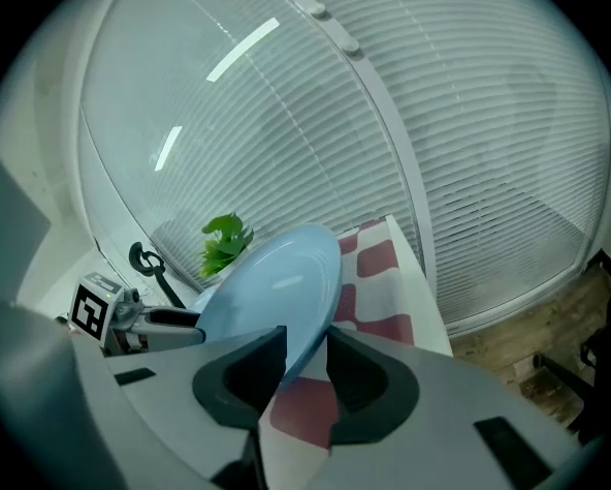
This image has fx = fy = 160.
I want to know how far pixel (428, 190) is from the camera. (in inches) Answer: Roughly 11.2 in.
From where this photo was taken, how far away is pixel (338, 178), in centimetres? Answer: Estimated at 34.1 cm.
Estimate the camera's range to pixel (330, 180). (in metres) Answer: It's roughly 0.348 m from the lens.
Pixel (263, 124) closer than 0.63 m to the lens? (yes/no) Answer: Yes
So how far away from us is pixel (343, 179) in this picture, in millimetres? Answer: The camera is 339 mm from pixel (343, 179).
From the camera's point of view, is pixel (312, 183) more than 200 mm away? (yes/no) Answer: Yes
